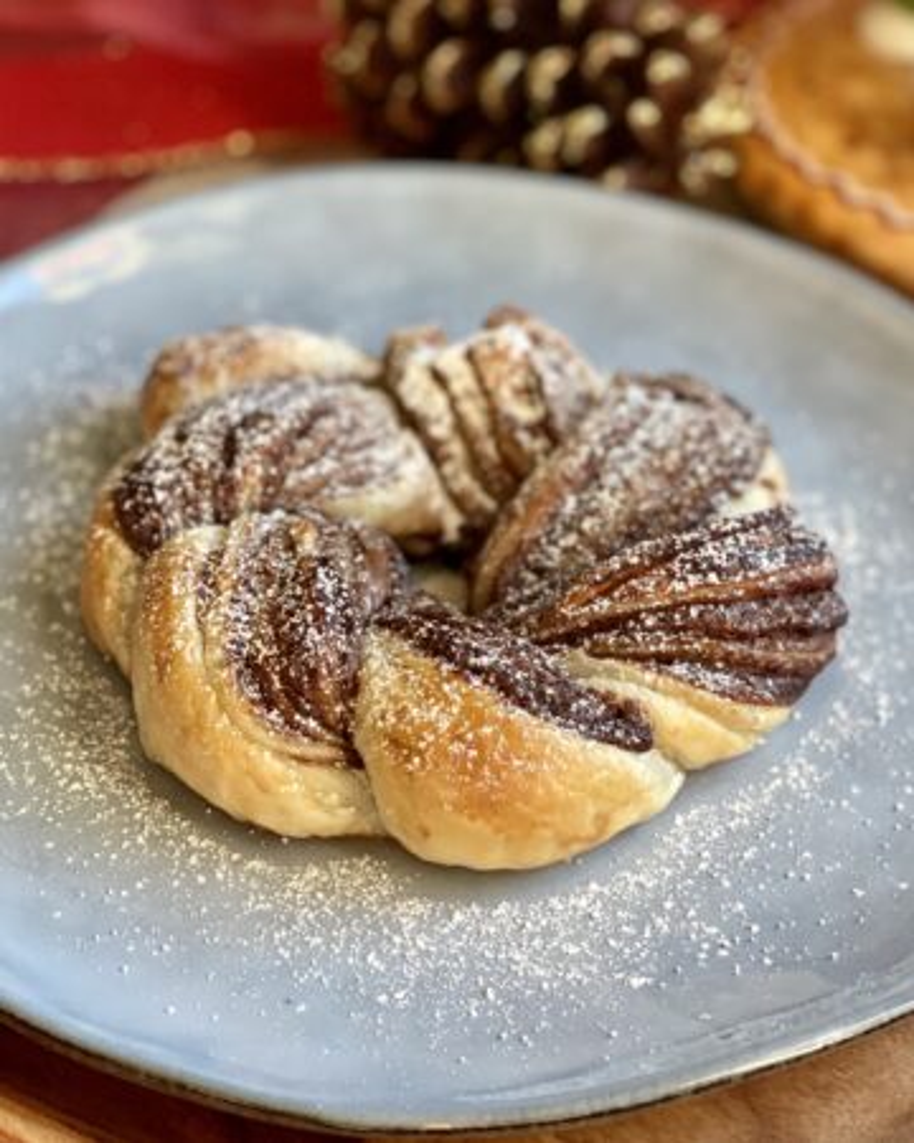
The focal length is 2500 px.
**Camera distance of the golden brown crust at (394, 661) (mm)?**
406mm

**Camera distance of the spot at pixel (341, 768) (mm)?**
404mm

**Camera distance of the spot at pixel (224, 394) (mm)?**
460mm

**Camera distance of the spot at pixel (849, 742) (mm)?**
433mm

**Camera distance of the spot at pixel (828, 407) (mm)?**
509mm

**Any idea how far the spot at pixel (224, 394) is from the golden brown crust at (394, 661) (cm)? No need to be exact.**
8cm

